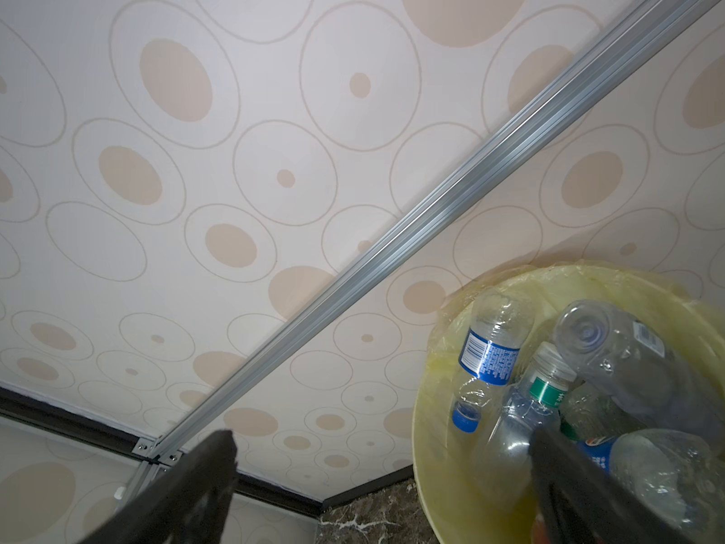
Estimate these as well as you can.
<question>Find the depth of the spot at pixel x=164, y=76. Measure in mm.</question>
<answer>Approximately 272 mm.</answer>
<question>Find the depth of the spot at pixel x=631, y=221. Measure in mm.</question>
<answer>Approximately 320 mm.</answer>
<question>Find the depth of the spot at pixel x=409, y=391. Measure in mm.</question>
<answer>Approximately 540 mm.</answer>
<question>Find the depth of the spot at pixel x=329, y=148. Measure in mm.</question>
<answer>Approximately 297 mm.</answer>
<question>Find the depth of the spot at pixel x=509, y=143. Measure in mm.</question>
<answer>Approximately 253 mm.</answer>
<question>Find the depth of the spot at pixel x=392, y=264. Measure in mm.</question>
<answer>Approximately 338 mm.</answer>
